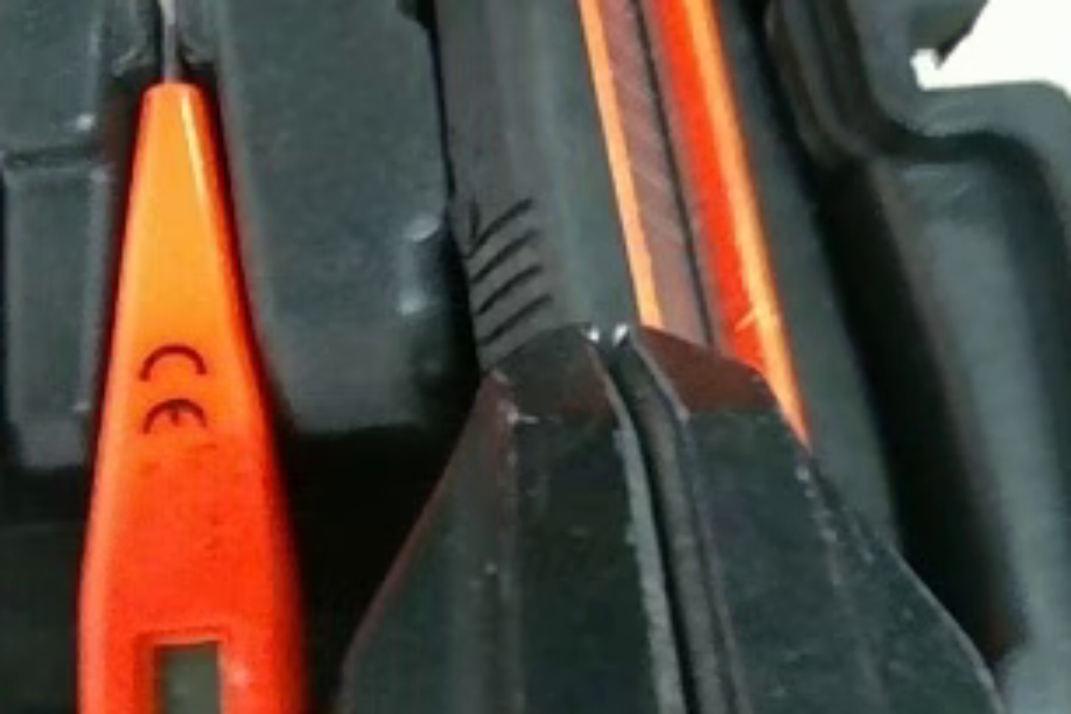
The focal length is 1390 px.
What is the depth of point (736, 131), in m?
0.12
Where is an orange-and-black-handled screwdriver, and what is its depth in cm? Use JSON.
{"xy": [190, 614], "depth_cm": 10.5}
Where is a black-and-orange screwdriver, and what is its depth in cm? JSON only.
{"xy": [603, 180], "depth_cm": 10.9}
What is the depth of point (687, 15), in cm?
12.4
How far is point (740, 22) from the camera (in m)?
0.13
